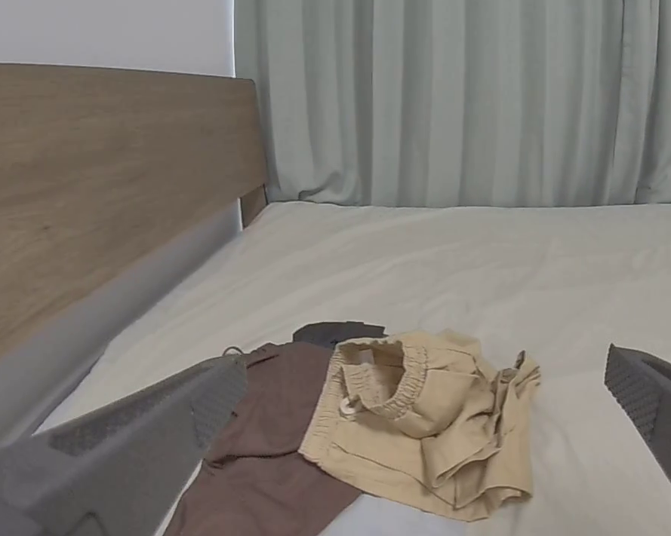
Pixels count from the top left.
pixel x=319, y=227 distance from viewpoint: 125.3 centimetres
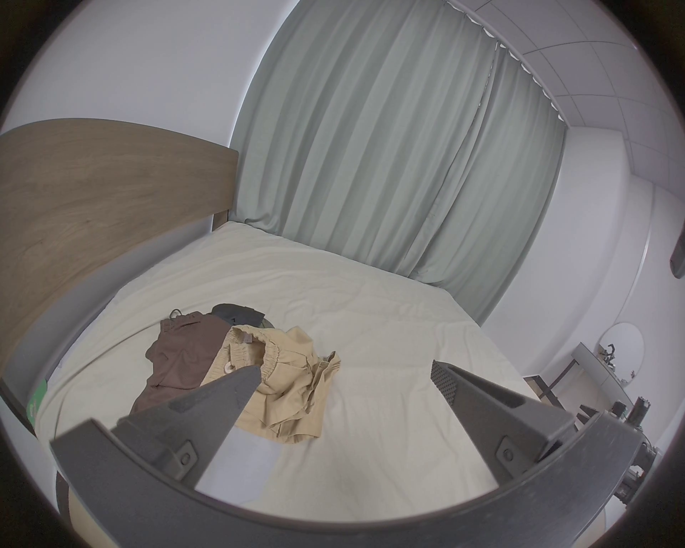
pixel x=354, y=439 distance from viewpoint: 33.1 centimetres
